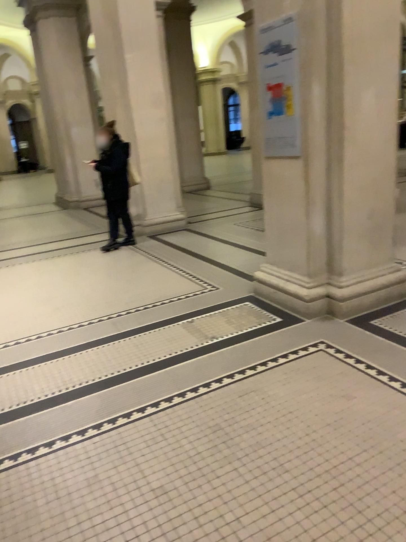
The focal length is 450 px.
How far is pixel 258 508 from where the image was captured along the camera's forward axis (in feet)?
5.62

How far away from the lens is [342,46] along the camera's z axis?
289cm

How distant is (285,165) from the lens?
3340 millimetres

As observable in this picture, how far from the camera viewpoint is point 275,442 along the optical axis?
206 cm

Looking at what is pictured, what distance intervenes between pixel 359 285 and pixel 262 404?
141 cm

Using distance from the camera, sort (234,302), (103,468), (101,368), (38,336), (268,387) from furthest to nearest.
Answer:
(234,302) → (38,336) → (101,368) → (268,387) → (103,468)

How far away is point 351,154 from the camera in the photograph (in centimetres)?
310

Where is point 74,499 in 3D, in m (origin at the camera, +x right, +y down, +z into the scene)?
(-0.52, 0.96, 1.83)

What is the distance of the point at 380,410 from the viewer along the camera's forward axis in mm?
2195

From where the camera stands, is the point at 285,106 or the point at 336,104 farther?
the point at 285,106

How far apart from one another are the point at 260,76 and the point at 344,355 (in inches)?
82.8

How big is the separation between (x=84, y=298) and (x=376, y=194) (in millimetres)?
2691

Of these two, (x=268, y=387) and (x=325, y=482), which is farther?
(x=268, y=387)

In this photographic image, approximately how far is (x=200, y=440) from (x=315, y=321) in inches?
58.1

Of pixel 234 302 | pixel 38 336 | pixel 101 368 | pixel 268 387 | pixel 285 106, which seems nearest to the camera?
pixel 268 387

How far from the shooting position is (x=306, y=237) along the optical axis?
336 cm

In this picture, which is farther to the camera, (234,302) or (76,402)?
(234,302)

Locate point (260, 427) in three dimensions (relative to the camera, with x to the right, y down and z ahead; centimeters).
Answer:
(28, 79, 217)

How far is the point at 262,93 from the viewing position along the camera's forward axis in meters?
3.37

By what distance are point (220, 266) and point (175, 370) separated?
2.09 meters

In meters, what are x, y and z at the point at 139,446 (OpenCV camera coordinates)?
(-0.30, 0.86, 2.11)

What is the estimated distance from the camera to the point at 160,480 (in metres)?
1.89

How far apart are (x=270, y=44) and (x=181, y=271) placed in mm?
2352
